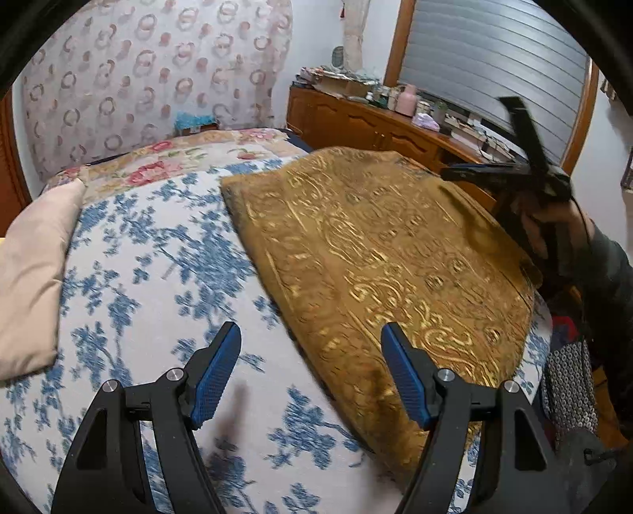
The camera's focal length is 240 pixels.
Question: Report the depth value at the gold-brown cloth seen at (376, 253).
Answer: Around 0.204 m.

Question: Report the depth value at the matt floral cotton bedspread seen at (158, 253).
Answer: Around 0.199 m.

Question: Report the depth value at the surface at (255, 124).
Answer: Around 1.806 m.

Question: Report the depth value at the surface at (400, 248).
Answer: Around 0.213 m.

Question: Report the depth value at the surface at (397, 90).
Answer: Around 1.340 m.

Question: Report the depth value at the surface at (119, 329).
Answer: Around 0.142 m.

